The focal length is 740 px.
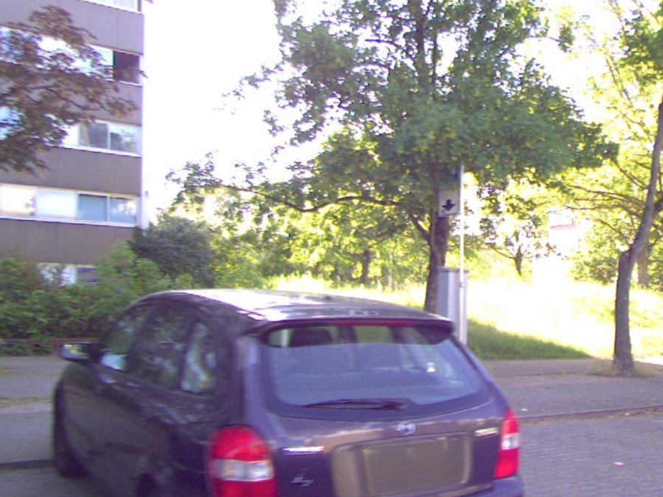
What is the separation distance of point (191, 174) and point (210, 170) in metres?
0.57

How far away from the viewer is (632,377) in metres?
11.5

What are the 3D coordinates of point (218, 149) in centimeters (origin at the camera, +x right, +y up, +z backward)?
(-256, 218, -1785)

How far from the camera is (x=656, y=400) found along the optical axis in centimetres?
903

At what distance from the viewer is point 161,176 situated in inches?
677

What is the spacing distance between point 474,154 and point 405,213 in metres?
6.24

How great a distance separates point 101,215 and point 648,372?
25.4 m

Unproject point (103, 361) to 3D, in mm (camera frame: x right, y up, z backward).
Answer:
(-1389, -678, -4707)

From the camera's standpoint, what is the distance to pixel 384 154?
11676 millimetres

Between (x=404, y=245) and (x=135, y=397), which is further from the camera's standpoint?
(x=404, y=245)

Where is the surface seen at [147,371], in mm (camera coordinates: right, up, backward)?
(-928, -611, -3877)

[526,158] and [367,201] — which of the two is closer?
[526,158]

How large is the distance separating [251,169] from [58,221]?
16165mm

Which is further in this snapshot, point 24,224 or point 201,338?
point 24,224

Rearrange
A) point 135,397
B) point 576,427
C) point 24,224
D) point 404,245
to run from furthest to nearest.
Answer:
point 404,245 → point 24,224 → point 576,427 → point 135,397

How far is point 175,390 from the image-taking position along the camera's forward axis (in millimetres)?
3369

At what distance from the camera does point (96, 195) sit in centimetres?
3239

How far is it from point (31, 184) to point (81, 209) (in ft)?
6.57

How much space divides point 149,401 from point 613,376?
388 inches

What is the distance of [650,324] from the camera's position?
21885mm

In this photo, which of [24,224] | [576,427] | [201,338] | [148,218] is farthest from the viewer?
[148,218]

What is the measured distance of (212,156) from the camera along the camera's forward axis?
18043 millimetres

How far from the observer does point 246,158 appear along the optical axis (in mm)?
18062
